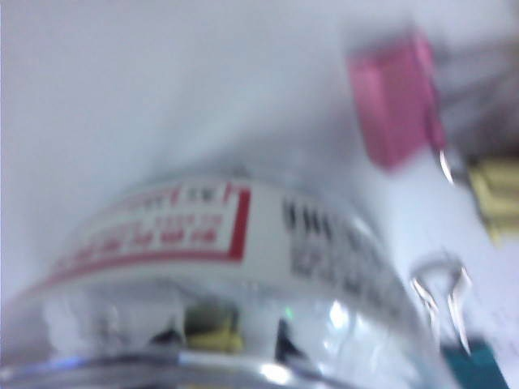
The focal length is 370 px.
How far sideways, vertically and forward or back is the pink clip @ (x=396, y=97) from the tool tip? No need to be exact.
Roughly 4 centimetres to the right, 6 centimetres up and 2 centimetres forward.

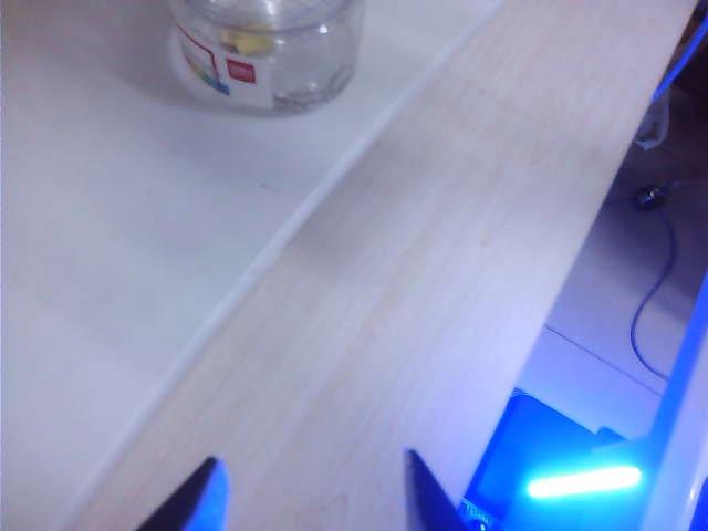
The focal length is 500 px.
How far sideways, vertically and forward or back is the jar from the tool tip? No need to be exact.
Roughly 4 centimetres to the left, 5 centimetres up and 20 centimetres forward.

